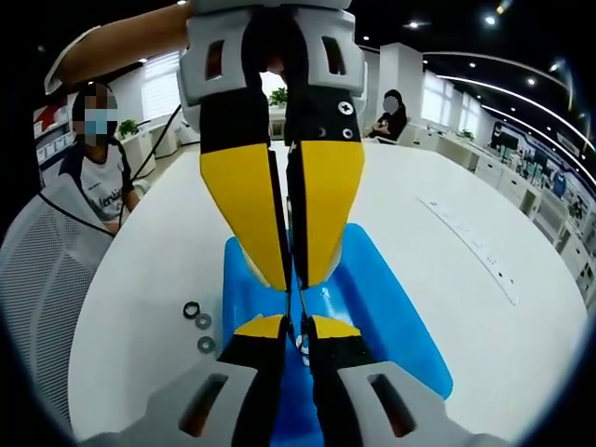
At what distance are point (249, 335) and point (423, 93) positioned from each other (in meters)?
5.151

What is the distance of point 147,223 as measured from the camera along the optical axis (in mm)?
254

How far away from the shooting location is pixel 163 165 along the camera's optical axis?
2819 mm

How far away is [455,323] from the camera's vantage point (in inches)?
5.46

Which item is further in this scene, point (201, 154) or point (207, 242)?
point (207, 242)

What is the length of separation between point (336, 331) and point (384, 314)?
0.070 meters

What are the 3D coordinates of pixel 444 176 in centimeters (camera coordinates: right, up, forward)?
(46.0, 16.5, 49.2)

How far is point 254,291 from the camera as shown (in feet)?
0.568

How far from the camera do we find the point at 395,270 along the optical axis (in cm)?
20.2

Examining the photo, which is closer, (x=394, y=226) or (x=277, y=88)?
(x=394, y=226)

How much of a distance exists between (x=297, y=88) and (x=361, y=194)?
312 mm

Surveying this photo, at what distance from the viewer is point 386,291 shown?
132mm

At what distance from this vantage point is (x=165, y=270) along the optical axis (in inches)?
7.33

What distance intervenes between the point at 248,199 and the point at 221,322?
0.465ft

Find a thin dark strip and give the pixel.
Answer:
[288,305]

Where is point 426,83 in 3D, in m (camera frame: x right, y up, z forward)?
(2.962, 3.389, 2.944)

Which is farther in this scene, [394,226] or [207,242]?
[394,226]

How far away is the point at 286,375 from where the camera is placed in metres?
0.114
